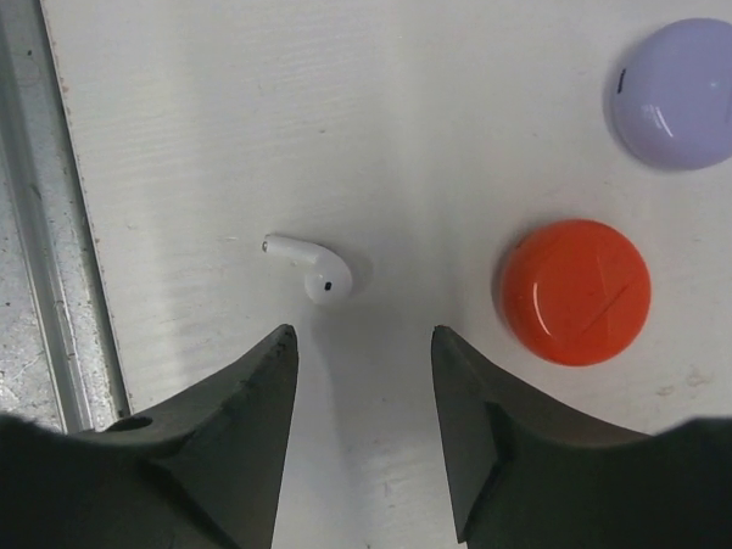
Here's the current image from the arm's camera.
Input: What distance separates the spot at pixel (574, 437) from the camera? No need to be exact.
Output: I'd estimate 6 centimeters.
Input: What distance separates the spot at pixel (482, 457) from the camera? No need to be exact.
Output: I'd estimate 9 centimeters.
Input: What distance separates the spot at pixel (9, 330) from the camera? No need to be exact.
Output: I'd estimate 16 centimeters.
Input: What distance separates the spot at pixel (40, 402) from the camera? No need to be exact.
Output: I'd estimate 16 centimeters.
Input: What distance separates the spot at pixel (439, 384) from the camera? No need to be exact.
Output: I'd estimate 14 centimeters.
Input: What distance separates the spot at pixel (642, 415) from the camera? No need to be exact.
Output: I'd estimate 17 centimeters.
